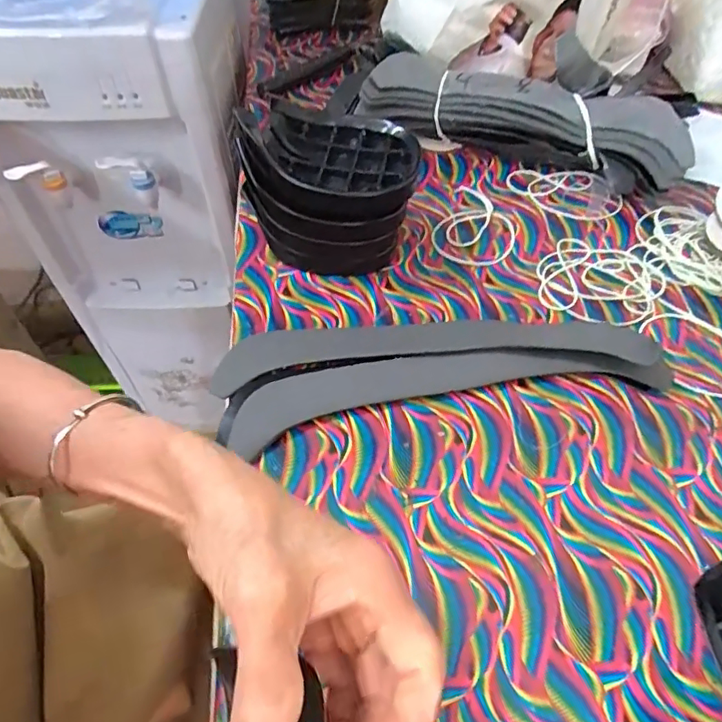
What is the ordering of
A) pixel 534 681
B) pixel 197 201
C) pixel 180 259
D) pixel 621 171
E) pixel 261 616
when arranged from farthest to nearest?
pixel 180 259 > pixel 197 201 > pixel 621 171 > pixel 534 681 > pixel 261 616

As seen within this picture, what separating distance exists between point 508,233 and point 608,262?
0.087 meters

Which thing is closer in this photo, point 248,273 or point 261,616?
point 261,616

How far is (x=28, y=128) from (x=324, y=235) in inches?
16.95

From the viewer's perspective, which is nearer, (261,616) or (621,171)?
(261,616)

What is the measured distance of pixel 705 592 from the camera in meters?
0.225

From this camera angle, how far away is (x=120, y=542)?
1.336 ft

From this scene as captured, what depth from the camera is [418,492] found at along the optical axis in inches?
13.05

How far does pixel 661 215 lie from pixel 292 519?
0.456 m

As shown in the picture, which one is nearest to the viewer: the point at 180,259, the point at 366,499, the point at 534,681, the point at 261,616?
the point at 261,616

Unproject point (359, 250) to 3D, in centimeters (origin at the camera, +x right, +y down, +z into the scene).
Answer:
(-0.1, -8.8, 43.1)

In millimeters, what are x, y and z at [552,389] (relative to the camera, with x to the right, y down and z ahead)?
(133, 20, 377)

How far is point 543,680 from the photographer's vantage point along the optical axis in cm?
27.1

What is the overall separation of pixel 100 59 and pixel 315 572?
0.553m

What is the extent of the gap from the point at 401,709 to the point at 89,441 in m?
0.191

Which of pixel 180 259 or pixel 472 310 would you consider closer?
pixel 472 310

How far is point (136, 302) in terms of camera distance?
82.6cm

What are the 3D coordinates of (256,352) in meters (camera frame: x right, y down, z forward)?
(-0.075, -0.006, 0.389)

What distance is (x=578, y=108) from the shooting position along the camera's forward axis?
1.690ft

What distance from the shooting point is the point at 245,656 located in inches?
7.50

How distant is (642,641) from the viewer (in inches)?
11.10

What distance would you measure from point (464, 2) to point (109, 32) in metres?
0.344

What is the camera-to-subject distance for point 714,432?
360 mm
